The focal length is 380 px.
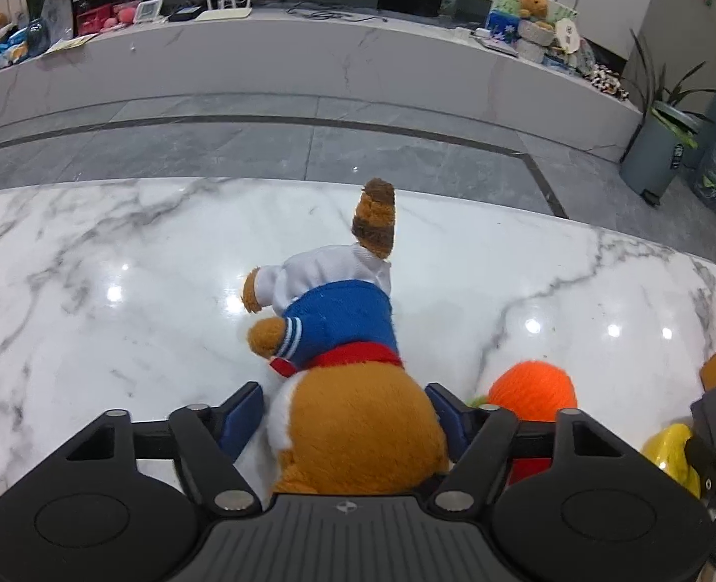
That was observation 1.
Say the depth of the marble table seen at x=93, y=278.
184 mm.
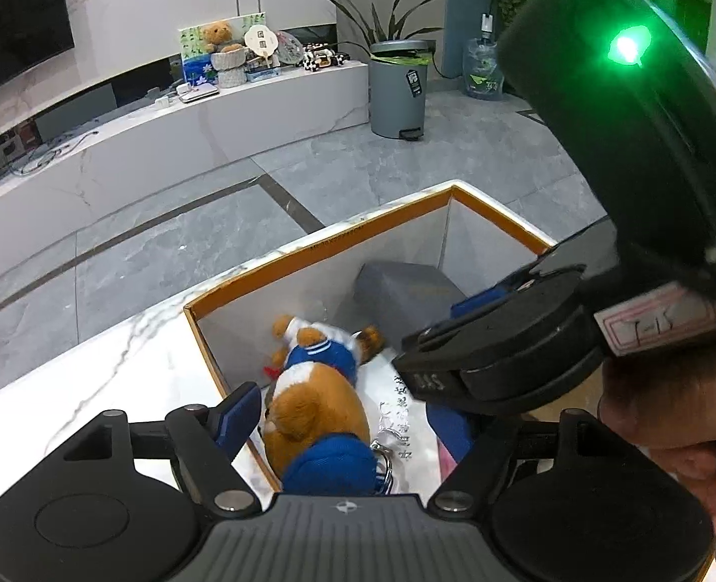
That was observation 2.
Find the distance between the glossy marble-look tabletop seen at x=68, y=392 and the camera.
272 mm.
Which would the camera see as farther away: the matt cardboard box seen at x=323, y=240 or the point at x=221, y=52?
The point at x=221, y=52.
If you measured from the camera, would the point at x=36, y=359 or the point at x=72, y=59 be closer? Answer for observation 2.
The point at x=36, y=359.
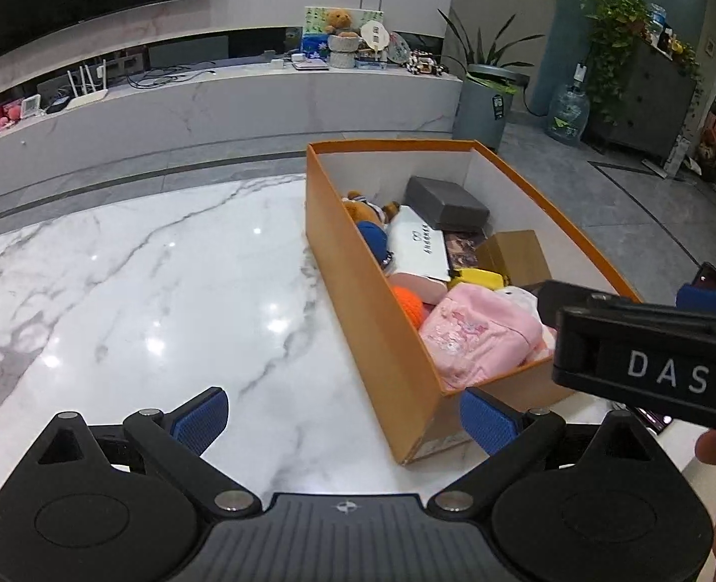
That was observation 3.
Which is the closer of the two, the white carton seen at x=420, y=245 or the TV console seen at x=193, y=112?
The white carton.
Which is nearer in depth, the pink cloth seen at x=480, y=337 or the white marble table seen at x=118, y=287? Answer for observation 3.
The pink cloth.
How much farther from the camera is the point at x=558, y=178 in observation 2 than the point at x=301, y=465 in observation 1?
1272 mm.
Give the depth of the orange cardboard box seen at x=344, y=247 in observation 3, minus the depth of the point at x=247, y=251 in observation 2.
-733 mm.
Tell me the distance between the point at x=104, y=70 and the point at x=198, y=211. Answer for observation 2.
767 mm.
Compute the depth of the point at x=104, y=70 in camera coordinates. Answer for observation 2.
1039 mm.
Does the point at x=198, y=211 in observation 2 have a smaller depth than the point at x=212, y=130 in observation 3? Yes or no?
Yes.
